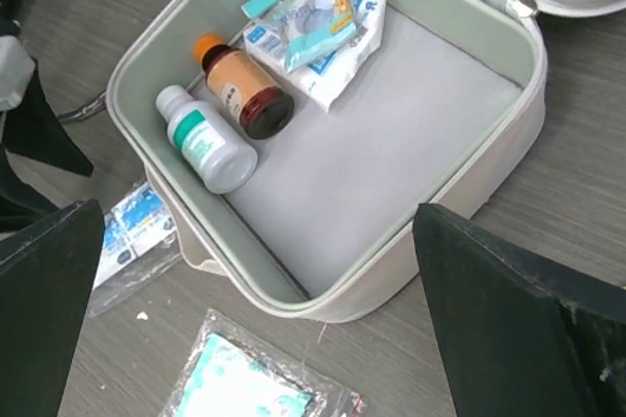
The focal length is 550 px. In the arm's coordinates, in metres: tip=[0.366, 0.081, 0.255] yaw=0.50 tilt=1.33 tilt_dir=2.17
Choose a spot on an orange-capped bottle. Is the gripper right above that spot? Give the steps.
Orange-capped bottle: at (261, 107)
Going straight down, the gripper lands at: (405, 319)
Offset right in the image ≈ -0.081 m
Offset up in the image ≈ 0.149 m
Image right, in the arm's axes = (cos(yaw), sin(yaw)) = (cos(0.50), sin(0.50)) = (0.878, 0.479)
Image up, in the arm's axes = (-sin(yaw), cos(yaw)) = (-0.479, 0.878)
Move = offset right × image right + offset up × image up = -0.081 × (0.878, 0.479) + 0.149 × (-0.479, 0.878) = (-0.142, 0.092) m
New position = tip + move = (0.366, 0.081) + (-0.142, 0.092) = (0.224, 0.173) m
Distance to move = √((-0.142)² + 0.092²) = 0.169 m
Lined up (within 0.02 m)? 0.169 ≥ 0.02, so no
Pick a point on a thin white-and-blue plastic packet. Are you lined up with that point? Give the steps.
Thin white-and-blue plastic packet: at (309, 10)
Going straight down, the gripper lands at: (405, 319)
Offset right in the image ≈ -0.039 m
Offset up in the image ≈ 0.222 m
Image right, in the arm's axes = (cos(yaw), sin(yaw)) = (cos(0.50), sin(0.50)) = (0.878, 0.479)
Image up, in the arm's axes = (-sin(yaw), cos(yaw)) = (-0.479, 0.878)
Move = offset right × image right + offset up × image up = -0.039 × (0.878, 0.479) + 0.222 × (-0.479, 0.878) = (-0.141, 0.176) m
New position = tip + move = (0.366, 0.081) + (-0.141, 0.176) = (0.225, 0.257) m
Distance to move = √((-0.141)² + 0.176²) = 0.226 m
Lined up (within 0.02 m)? 0.226 ≥ 0.02, so no
